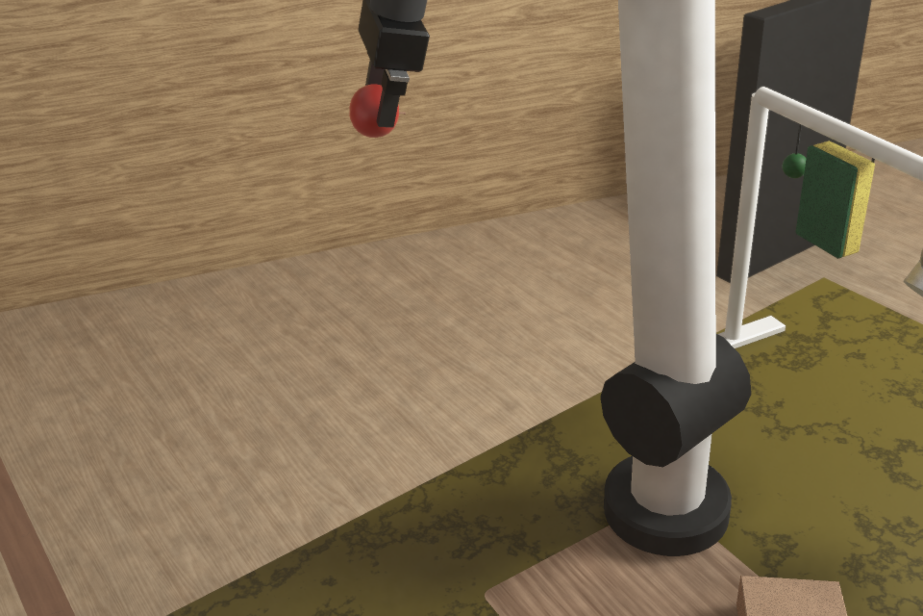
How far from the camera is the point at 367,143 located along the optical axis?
3.051 meters

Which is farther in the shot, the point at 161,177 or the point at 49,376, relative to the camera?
the point at 161,177

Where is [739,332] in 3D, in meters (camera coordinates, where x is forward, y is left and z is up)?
(1.345, -0.380, -0.033)

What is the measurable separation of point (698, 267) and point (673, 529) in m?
0.296

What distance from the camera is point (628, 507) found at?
1.057 metres

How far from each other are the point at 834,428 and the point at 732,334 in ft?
0.654

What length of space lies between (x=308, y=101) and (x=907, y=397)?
209.5 cm

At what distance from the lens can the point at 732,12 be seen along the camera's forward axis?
125.78 inches

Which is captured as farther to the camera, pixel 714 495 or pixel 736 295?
pixel 736 295

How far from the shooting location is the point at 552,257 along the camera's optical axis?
3086 millimetres

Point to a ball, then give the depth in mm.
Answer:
(794, 166), 1137 mm

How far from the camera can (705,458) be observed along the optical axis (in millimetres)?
1021

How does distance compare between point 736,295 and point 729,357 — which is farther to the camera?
point 736,295

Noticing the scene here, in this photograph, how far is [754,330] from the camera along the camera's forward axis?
136.4 centimetres

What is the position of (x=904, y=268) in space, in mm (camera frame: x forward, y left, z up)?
(2930, -1316, 119)

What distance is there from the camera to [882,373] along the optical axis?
1288mm

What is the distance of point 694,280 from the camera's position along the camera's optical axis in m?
0.905

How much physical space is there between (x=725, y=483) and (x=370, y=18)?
0.658m
